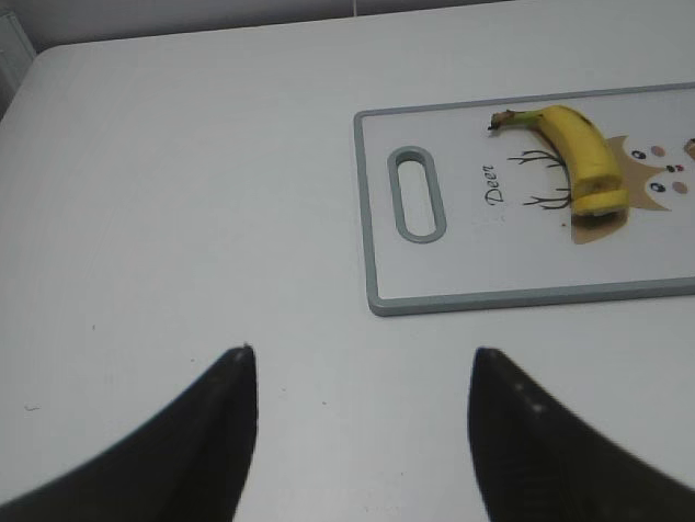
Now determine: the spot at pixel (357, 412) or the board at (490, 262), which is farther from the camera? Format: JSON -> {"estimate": "board at (490, 262)"}
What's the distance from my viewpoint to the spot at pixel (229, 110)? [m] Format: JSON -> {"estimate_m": 0.556}
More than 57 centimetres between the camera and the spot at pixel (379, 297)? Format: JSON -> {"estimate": false}
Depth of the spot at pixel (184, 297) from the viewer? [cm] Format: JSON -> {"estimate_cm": 41.4}
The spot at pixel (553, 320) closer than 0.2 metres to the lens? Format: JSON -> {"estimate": false}
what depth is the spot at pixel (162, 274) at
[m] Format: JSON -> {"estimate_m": 0.430}
